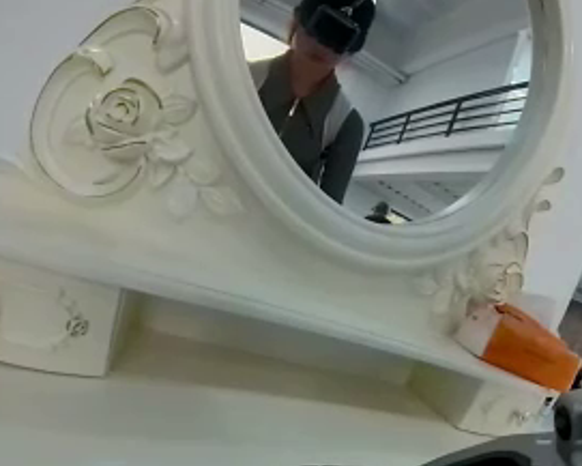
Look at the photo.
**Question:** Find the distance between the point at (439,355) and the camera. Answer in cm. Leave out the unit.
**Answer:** 27.5

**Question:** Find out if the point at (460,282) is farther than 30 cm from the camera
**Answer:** Yes.

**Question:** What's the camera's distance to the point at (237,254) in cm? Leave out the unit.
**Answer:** 33.0

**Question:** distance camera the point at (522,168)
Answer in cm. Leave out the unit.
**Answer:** 41.3

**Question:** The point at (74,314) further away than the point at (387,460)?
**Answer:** No.

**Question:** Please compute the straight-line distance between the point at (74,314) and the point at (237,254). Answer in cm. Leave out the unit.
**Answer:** 16.9

